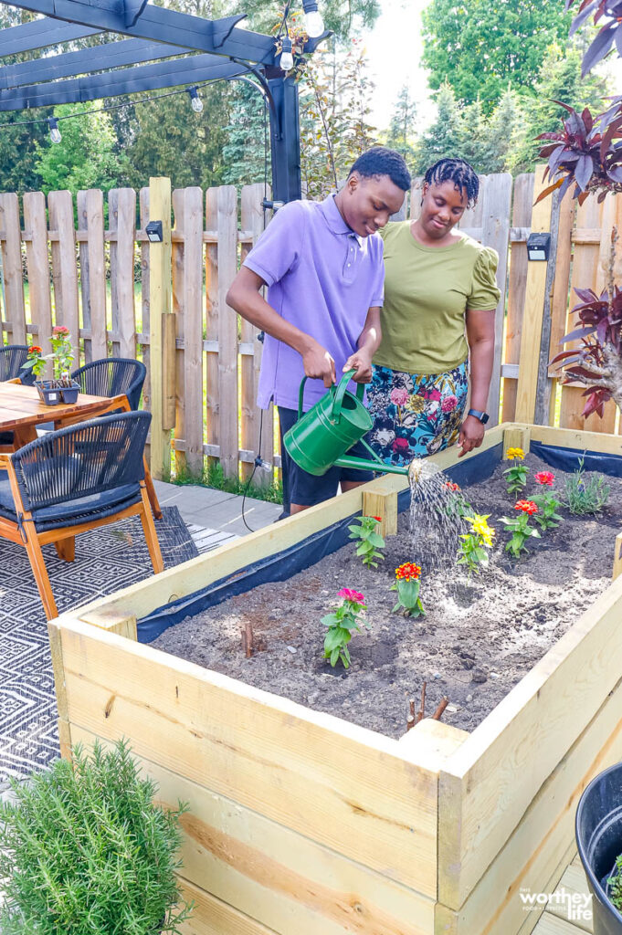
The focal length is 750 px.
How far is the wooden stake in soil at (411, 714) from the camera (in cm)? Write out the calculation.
Endpoints: (411, 698), (410, 729)
Physical size ≈ 5.7 cm
Size in the image = √((411 − 410)² + (729 − 698)²) = 31 px
Depth = focal length × physical size / size in the image = 750 × 5.7 / 31 = 137.9 cm
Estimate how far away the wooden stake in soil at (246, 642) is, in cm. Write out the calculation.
Endpoints: (247, 621), (248, 658)
Physical size ≈ 7.9 cm
Size in the image = √((248 − 247)² + (658 − 621)²) = 37 px
Depth = focal length × physical size / size in the image = 750 × 7.9 / 37 = 160.1 cm
